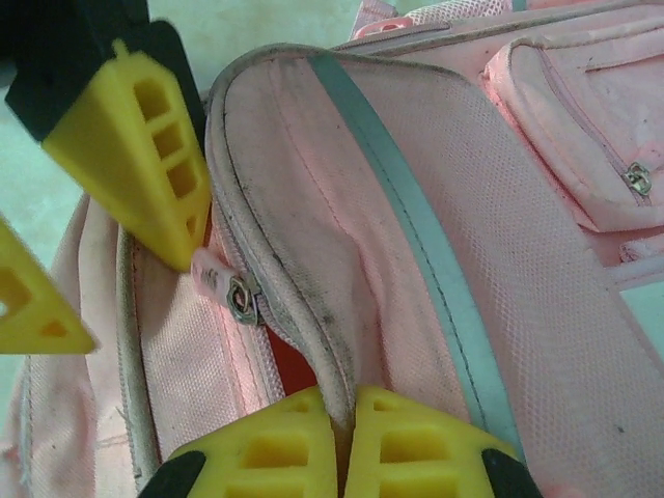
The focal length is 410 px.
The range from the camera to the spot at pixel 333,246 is 4 inches.
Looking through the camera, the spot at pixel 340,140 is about 5 inches away.
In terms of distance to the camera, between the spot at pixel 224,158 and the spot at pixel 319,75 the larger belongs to the spot at pixel 319,75.
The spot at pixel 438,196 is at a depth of 5 inches.
